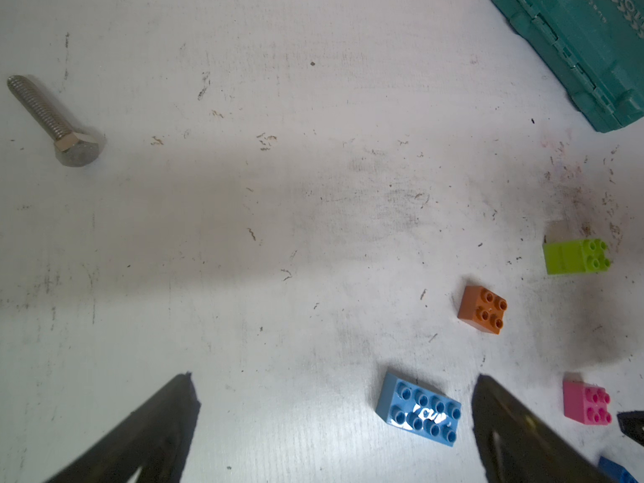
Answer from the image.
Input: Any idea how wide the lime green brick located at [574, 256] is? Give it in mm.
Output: 31 millimetres
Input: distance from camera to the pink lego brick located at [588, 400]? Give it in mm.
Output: 276 millimetres
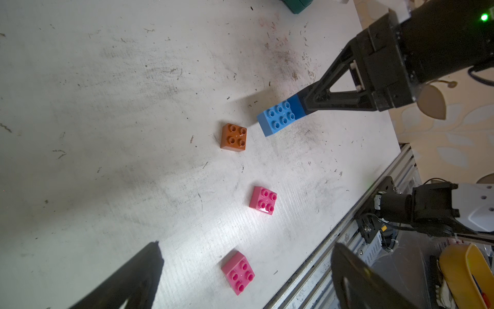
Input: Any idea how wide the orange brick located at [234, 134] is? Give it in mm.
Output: 35 millimetres
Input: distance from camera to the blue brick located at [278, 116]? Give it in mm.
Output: 246 millimetres
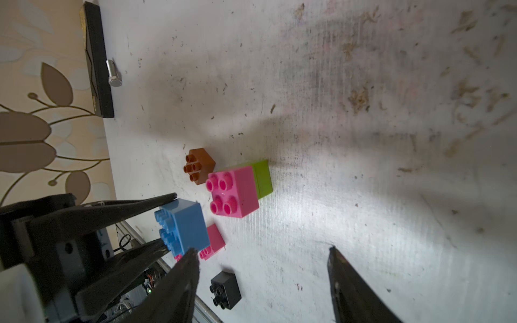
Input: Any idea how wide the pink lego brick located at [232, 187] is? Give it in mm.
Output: 35 millimetres
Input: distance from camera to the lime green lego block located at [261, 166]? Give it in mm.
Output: 165 millimetres
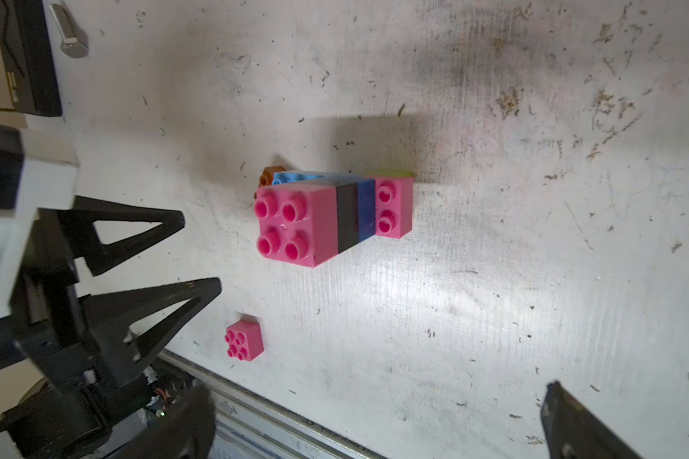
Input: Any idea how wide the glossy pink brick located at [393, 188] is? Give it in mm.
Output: 22 millimetres
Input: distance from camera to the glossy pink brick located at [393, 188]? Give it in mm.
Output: 181 millimetres
